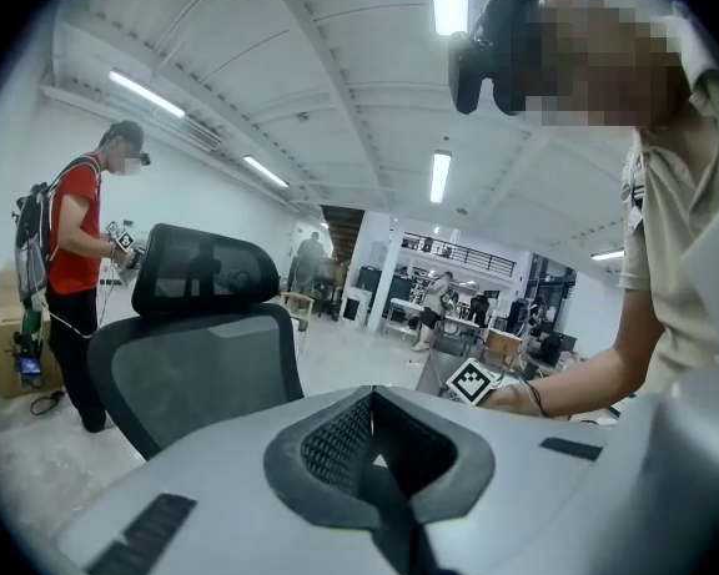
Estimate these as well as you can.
Question: How far does point (x=416, y=127) lie from the point of view of this shot? [feet]
Answer: 5.8 feet

Question: How long would a straight line from point (x=473, y=336) to point (x=472, y=218) be? [feet]
Answer: 8.7 feet

Question: Could you check which is nearer to the camera, point (x=234, y=246) or point (x=472, y=218)?
Answer: Point (x=234, y=246)

Question: Give the depth of point (x=452, y=318) relative to the camera. [feet]
Answer: 11.7 feet

